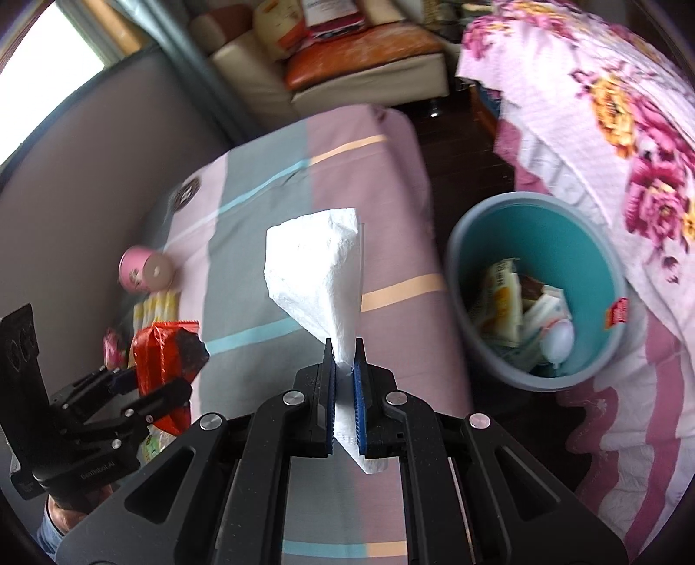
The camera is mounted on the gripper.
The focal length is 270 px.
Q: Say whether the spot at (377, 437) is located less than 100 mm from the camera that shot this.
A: Yes
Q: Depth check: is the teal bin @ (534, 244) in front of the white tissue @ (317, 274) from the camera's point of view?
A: No
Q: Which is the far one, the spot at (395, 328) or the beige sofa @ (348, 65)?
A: The beige sofa @ (348, 65)
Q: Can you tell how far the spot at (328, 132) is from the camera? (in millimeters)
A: ~348 mm
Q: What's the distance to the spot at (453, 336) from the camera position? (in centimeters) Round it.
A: ~19 cm
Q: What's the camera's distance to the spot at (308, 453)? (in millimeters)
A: ~64 mm
